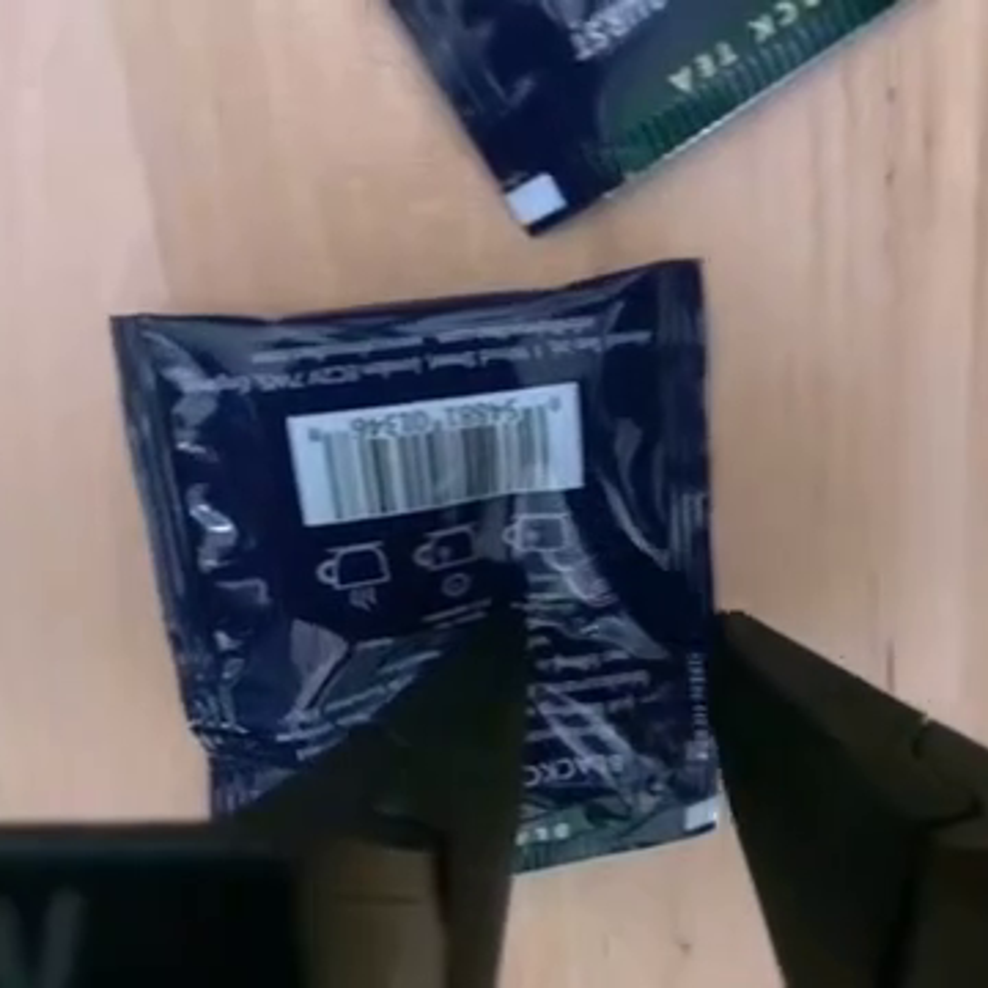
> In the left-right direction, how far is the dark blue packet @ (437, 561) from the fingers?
left 2.1cm
